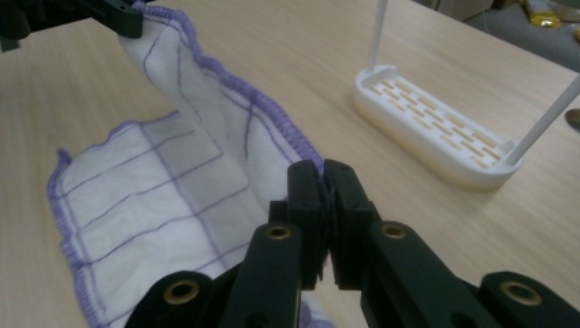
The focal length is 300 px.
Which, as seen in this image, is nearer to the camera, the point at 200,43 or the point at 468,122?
the point at 468,122

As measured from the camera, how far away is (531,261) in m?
0.209

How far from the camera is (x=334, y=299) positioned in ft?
0.638

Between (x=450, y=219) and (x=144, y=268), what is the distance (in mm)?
231

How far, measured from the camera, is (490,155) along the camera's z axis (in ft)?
0.837

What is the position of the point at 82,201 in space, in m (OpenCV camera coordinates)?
(-0.170, 0.031, 0.243)

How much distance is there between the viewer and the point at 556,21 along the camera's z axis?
5.371 feet

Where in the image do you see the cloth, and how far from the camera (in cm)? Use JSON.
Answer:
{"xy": [170, 185], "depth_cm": 25.3}

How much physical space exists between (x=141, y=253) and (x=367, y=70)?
0.877 ft

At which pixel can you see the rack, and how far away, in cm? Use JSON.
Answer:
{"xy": [438, 137], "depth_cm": 26.9}

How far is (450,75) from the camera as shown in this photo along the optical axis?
0.350 meters

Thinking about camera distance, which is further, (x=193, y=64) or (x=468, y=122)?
(x=468, y=122)

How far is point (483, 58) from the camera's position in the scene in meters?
0.374

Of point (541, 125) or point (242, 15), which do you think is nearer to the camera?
point (541, 125)

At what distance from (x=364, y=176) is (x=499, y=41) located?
1.038 ft

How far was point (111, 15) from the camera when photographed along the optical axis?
0.650 feet

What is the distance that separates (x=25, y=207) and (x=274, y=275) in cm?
28.2

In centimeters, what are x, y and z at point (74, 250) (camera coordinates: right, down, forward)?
(-15.8, 6.4, 21.7)

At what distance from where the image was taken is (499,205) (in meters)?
0.238
